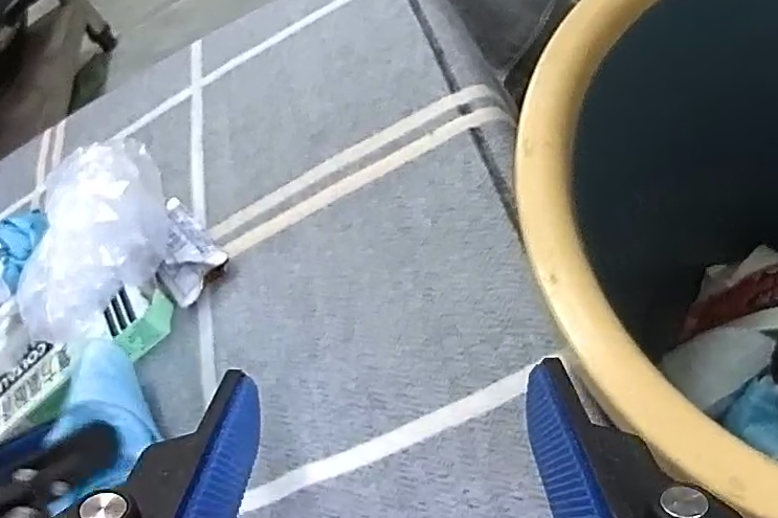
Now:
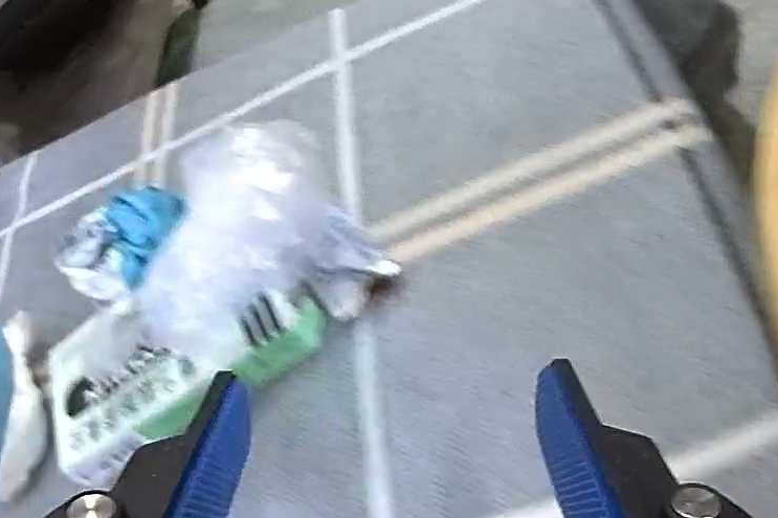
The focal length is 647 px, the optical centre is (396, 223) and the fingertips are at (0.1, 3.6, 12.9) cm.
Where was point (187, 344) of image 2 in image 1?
[60, 336]
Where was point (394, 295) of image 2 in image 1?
[227, 282]
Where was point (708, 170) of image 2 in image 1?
[493, 145]
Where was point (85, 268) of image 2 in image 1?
out of view
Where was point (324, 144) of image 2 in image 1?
[179, 162]
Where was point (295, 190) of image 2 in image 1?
[132, 196]
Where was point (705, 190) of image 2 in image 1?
[489, 164]
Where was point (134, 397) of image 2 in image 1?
[25, 389]
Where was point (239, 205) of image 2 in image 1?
[87, 212]
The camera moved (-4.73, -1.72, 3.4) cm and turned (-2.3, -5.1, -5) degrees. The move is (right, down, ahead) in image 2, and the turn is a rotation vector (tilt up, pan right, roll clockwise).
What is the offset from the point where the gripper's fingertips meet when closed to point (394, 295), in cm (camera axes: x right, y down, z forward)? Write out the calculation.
Same point in image 1: (227, 282)
Lens distortion: small
Without the rotation = (227, 282) rotated by (2.3, 5.1, 5) degrees = (284, 243)
Shift in x = 284 - 394 = -110 px
Pixels from centre = 284 - 396 = -112 px
Depth = (focal length * move right - pixels from centre * move ahead) / shift = (647 * (-4.73) - (-112) * 3.4) / (-110) = (-3060.31 - (-380.8)) / (-110) = -2679.51 / (-110) = 24.4 cm
Right of the camera = (x - centre x) * depth / focal length = (394 - 396) * 24.4 / 647 = -0.1 cm
Down from the camera = (y - centre y) * depth / focal length = (295 - 223) * 24.4 / 647 = 2.7 cm
Offset = (right, down, depth) - fingertips = (-0.1, 2.7, 24.4) - (0.1, 3.6, 12.9) = (-0.2, -0.9, 11.5) cm
Would closing now pinch that exact spot? no
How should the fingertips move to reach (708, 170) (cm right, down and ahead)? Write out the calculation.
Same point in image 1: (493, 145)
Lens distortion: too large to triangulate
Estimated depth ~ 21.2 cm
Right of the camera ~ 11.2 cm
Down from the camera ~ -1.9 cm
Offset = (right, down, depth) - fingertips = (11.2, -1.9, 21.2) - (0.1, 3.6, 12.9) = (11.1, -5.5, 8.3) cm
Would closing now pinch that exact spot? no
